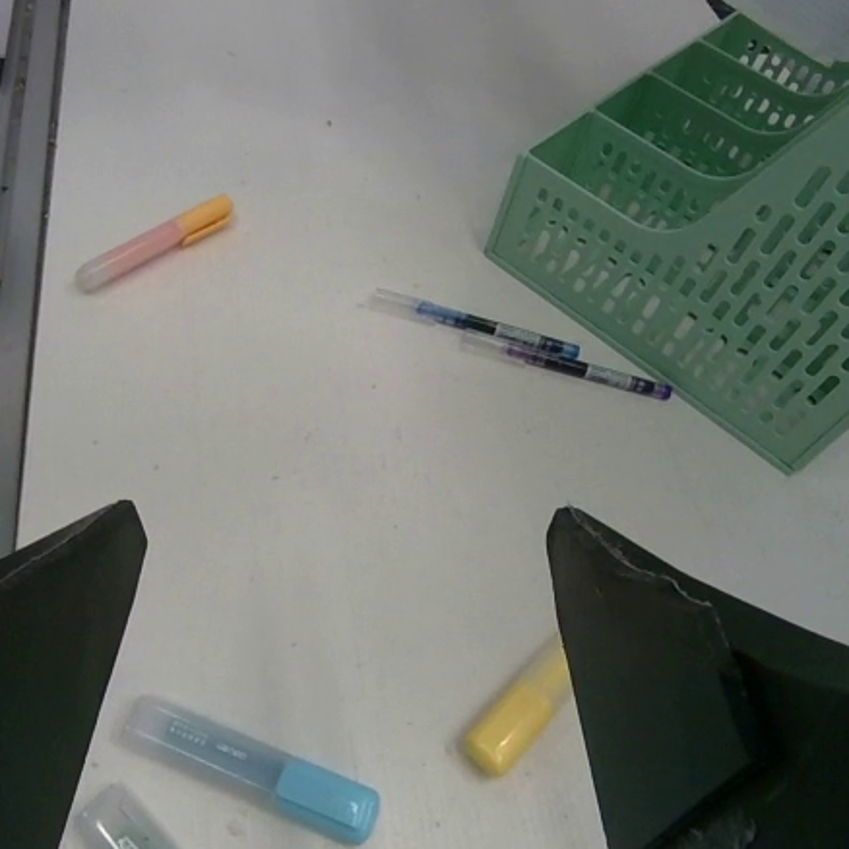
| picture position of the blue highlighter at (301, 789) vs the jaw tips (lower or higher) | Lower. |
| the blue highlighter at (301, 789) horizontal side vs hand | Left. |
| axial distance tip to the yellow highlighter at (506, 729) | 4 cm. |
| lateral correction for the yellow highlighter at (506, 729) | Right. |
